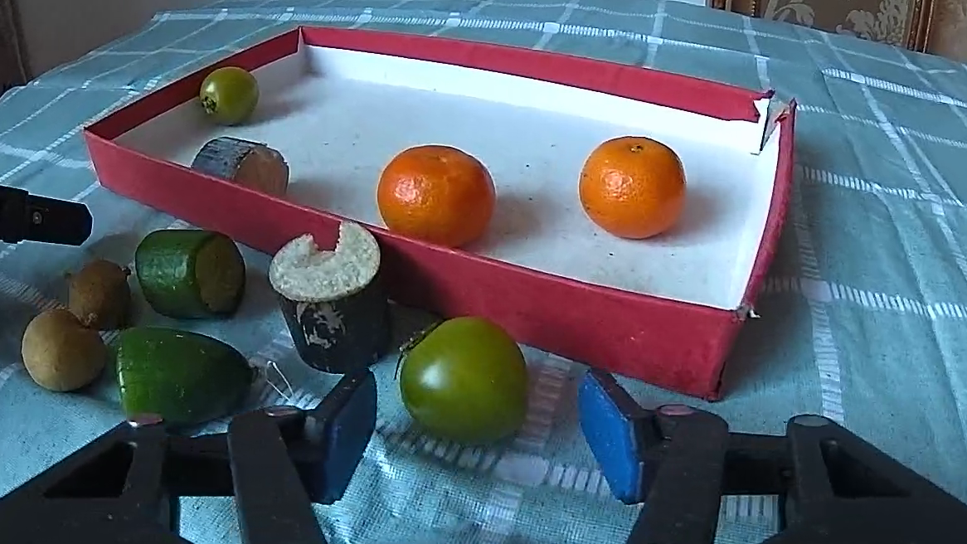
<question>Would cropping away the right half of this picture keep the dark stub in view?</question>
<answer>yes</answer>
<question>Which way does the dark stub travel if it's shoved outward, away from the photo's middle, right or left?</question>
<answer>left</answer>
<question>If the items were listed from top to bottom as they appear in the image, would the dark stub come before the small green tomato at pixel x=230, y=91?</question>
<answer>no</answer>
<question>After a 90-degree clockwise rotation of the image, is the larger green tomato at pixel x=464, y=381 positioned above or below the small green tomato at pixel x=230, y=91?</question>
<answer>below</answer>
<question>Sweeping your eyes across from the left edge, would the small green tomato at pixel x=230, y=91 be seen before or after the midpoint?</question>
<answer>before</answer>
